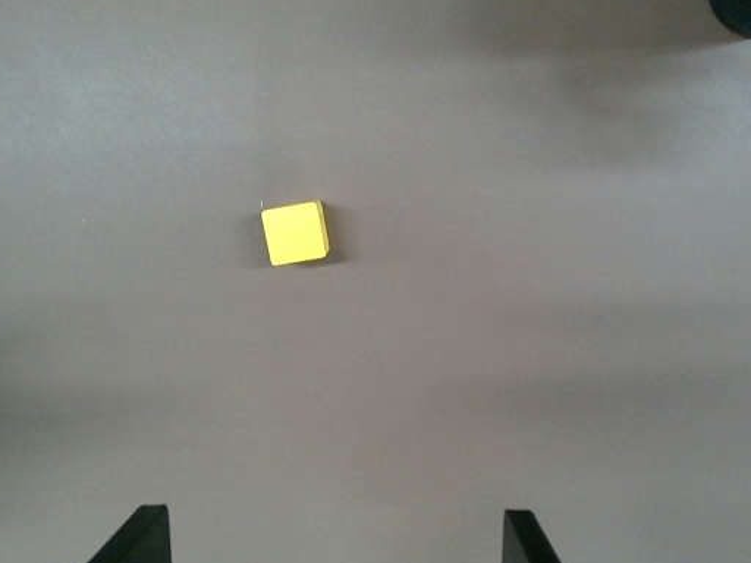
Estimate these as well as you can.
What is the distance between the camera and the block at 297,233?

~48.9 cm.

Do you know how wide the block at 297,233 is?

~5.4 cm.

